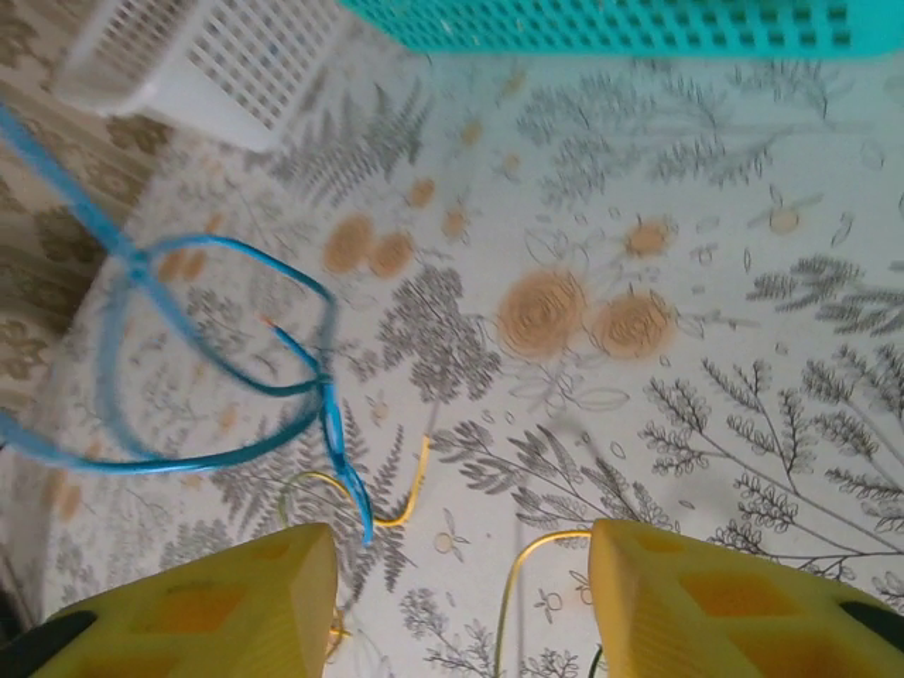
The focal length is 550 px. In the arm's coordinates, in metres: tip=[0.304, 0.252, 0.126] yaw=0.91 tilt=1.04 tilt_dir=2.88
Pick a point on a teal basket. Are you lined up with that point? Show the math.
Teal basket: pixel (824, 28)
Where the gripper would land if lowered straight down: (655, 580)
Offset right in the picture ≈ 0.096 m
Offset up in the picture ≈ 0.165 m
Picture right, in the arm's axes = (cos(yaw), sin(yaw)) = (cos(0.91), sin(0.91)) = (0.614, 0.790)
Picture up, in the arm's axes = (-sin(yaw), cos(yaw)) = (-0.790, 0.614)
Move = offset right × picture right + offset up × picture up = 0.096 × (0.614, 0.790) + 0.165 × (-0.790, 0.614) = (-0.071, 0.177) m
New position = tip + move = (0.304, 0.252) + (-0.071, 0.177) = (0.233, 0.429) m
Length of the move = √((-0.071)² + 0.177²) = 0.191 m
Lined up (within 0.02 m)? 0.191 ≥ 0.02, so no
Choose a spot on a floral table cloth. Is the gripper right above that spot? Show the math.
Floral table cloth: pixel (613, 274)
Where the gripper would land if lowered straight down: (655, 580)
Offset right in the picture ≈ 0.005 m (measured parallel to the ground, though from here the point appears left of the landing spot)
Offset up in the picture ≈ 0.116 m
Picture right, in the arm's axes = (cos(yaw), sin(yaw)) = (cos(0.91), sin(0.91)) = (0.614, 0.790)
Picture up, in the arm's axes = (-sin(yaw), cos(yaw)) = (-0.790, 0.614)
Move = offset right × picture right + offset up × picture up = 0.005 × (0.614, 0.790) + 0.116 × (-0.790, 0.614) = (-0.089, 0.075) m
New position = tip + move = (0.304, 0.252) + (-0.089, 0.075) = (0.215, 0.327) m
Length of the move = √((-0.089)² + 0.075²) = 0.116 m
Lined up (within 0.02 m)? 0.116 ≥ 0.02, so no
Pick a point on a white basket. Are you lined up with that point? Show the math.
White basket: pixel (223, 69)
Where the gripper would land if lowered straight down: (655, 580)
Offset right in the picture ≈ -0.197 m
Offset up in the picture ≈ 0.313 m
Picture right, in the arm's axes = (cos(yaw), sin(yaw)) = (cos(0.91), sin(0.91)) = (0.614, 0.790)
Picture up, in the arm's axes = (-sin(yaw), cos(yaw)) = (-0.790, 0.614)
Move = offset right × picture right + offset up × picture up = -0.197 × (0.614, 0.790) + 0.313 × (-0.790, 0.614) = (-0.368, 0.037) m
New position = tip + move = (0.304, 0.252) + (-0.368, 0.037) = (-0.064, 0.289) m
Length of the move = √((-0.368)² + 0.037²) = 0.370 m
Lined up (within 0.02 m)? 0.370 ≥ 0.02, so no
